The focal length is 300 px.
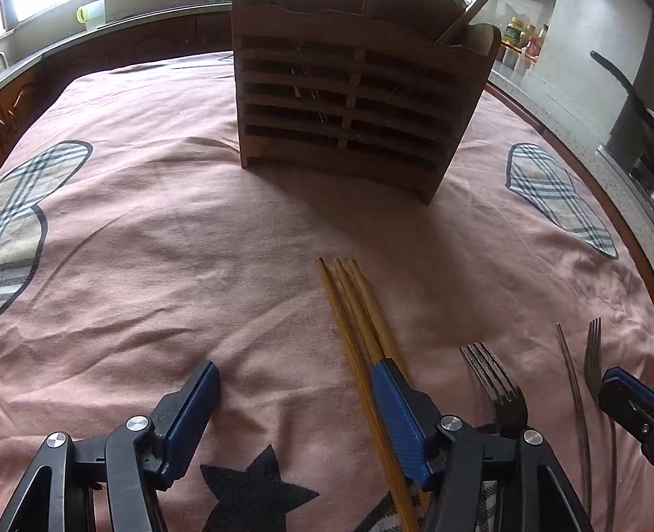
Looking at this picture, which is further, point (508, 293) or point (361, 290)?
point (508, 293)

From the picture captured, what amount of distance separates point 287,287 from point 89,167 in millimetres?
196

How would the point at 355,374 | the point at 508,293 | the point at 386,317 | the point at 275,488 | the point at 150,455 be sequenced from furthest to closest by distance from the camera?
the point at 508,293 > the point at 386,317 > the point at 355,374 > the point at 275,488 > the point at 150,455

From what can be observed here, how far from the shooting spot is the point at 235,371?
11.6 centimetres

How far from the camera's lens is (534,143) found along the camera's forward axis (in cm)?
35.7

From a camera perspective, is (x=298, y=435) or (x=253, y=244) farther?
(x=253, y=244)

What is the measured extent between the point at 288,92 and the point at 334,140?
0.146 ft

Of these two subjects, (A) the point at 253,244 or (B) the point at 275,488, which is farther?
(A) the point at 253,244

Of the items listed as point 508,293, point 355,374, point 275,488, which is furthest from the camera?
point 508,293

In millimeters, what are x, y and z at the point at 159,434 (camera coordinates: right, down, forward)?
(-46, 47, 65)

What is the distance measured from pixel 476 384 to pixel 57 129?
45.1 centimetres

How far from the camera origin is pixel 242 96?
0.528ft

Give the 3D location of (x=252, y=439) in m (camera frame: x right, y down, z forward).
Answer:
(-0.028, 0.068, 0.101)

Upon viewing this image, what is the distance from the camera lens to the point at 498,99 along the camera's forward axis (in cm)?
47.1

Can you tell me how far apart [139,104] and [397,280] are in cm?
31.9

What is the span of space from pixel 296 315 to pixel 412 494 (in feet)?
0.322

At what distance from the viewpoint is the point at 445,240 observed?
0.189 metres

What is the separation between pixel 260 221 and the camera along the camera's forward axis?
17.0cm

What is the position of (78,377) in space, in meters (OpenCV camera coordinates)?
(-0.111, 0.049, 0.095)

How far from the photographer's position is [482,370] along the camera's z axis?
13.6 cm

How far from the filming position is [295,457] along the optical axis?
10.0cm

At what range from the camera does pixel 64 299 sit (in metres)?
0.114

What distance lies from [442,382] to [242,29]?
0.211 meters
